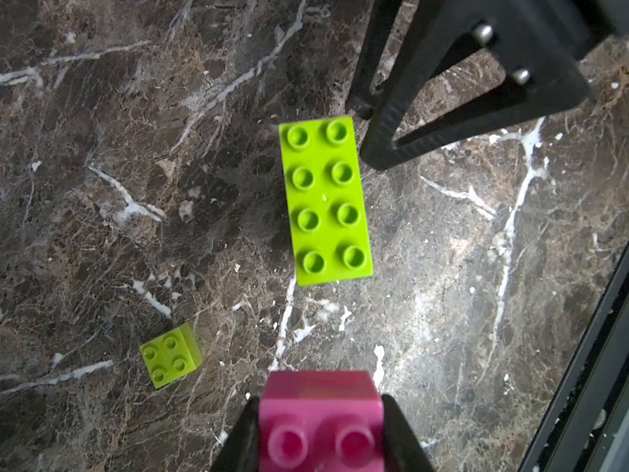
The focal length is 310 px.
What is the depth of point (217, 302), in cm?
24.7
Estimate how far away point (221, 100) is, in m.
0.255
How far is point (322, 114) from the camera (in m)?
0.258
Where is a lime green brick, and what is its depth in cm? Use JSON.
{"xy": [320, 155], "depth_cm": 12.7}
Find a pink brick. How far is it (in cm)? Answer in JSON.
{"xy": [320, 408], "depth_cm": 7.8}
